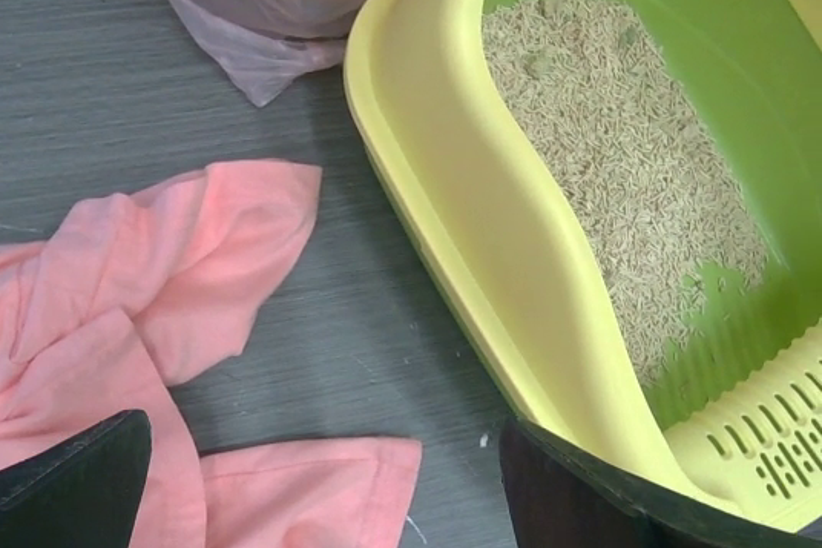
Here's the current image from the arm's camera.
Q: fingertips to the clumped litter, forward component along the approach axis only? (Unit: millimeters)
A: 329mm.
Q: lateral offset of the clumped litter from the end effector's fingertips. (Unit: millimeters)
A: 169mm to the right.
